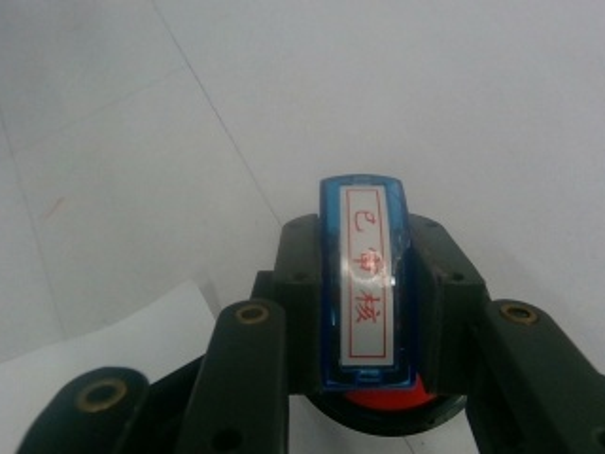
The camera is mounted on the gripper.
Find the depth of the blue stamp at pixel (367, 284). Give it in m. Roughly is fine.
Around 0.08 meters.
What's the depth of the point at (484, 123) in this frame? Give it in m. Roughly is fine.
Around 0.17 meters.
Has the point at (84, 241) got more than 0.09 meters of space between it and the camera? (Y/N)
Y.
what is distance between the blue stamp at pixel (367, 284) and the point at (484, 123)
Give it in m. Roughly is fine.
Around 0.12 meters.
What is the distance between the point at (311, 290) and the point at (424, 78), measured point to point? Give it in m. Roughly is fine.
Around 0.14 meters.
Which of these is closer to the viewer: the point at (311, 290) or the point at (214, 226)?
The point at (311, 290).
